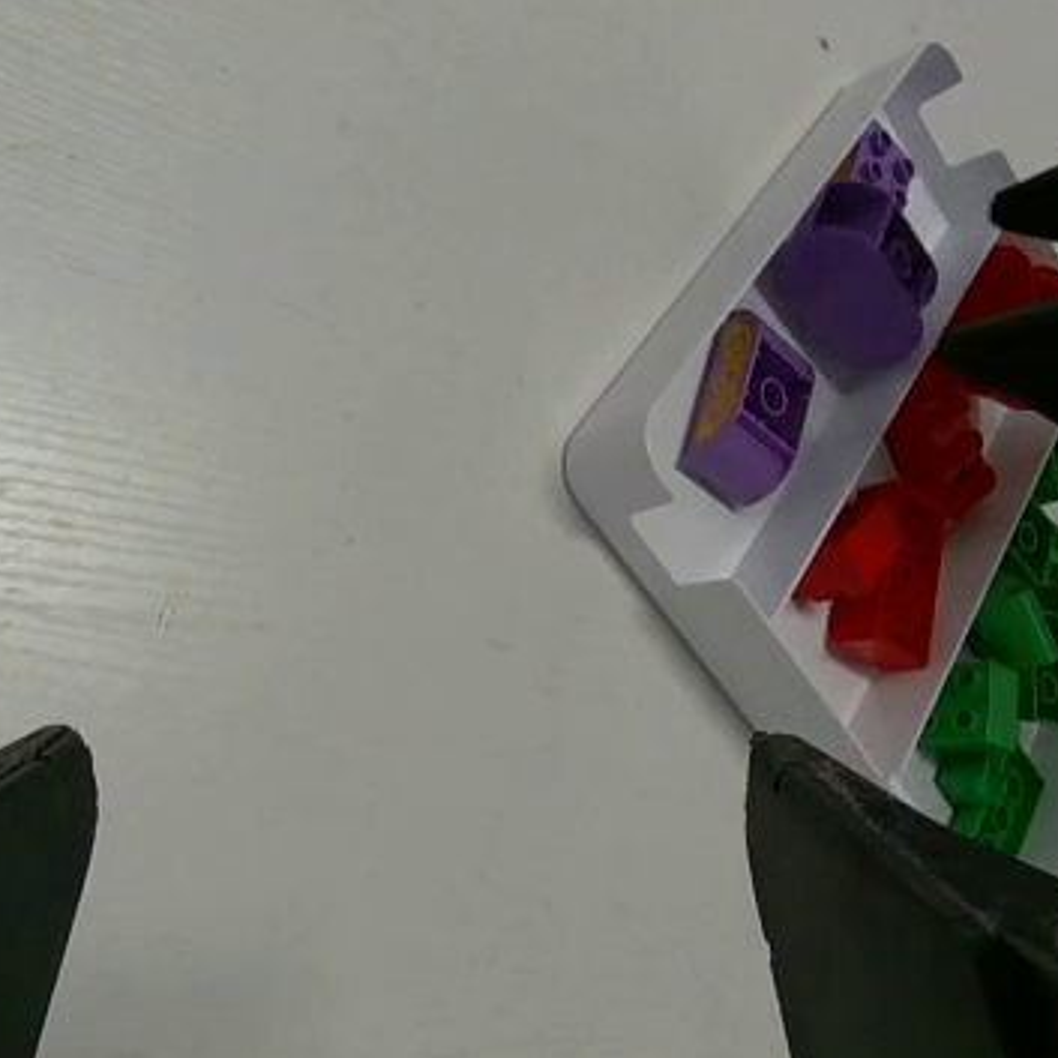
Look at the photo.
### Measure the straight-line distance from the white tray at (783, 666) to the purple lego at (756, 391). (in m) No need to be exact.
Roughly 0.10 m

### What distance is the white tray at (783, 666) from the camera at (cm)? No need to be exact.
Roughly 37 cm

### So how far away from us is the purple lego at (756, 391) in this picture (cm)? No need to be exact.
Roughly 40 cm

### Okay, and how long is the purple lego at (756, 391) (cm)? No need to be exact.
Roughly 6 cm

